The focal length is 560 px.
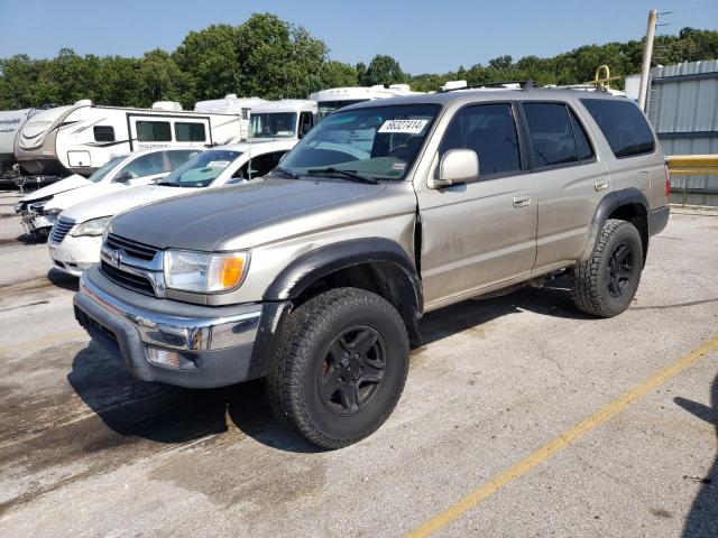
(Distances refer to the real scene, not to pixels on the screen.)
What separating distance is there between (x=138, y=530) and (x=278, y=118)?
585 inches

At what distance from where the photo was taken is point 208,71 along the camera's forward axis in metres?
40.5

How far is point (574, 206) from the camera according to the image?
4.39 m

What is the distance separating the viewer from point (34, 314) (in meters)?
5.86

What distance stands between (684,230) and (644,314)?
5231 mm

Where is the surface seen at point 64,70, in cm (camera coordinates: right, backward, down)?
(-2315, -4375, -1565)

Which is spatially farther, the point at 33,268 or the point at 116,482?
the point at 33,268

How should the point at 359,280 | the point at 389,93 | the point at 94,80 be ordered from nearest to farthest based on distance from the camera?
the point at 359,280
the point at 389,93
the point at 94,80

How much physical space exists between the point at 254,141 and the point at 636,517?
7.03 meters

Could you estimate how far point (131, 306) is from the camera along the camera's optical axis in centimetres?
288

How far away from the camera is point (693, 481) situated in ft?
8.86

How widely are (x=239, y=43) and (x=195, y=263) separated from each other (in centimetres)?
4077

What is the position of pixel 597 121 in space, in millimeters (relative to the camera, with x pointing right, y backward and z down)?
(2033, -4746, -1258)

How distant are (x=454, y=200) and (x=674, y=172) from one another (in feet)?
33.9

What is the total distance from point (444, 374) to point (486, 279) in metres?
0.75

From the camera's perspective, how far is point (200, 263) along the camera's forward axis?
2715 millimetres

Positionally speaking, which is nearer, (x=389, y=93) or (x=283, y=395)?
(x=283, y=395)

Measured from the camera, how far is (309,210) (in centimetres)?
299

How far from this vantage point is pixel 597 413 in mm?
3381

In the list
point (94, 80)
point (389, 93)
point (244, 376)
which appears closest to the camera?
point (244, 376)

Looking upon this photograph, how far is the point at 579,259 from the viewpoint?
15.2 ft

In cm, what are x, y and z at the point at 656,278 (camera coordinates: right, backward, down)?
(343, -641, 11)

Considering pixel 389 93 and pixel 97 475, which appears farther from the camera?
pixel 389 93
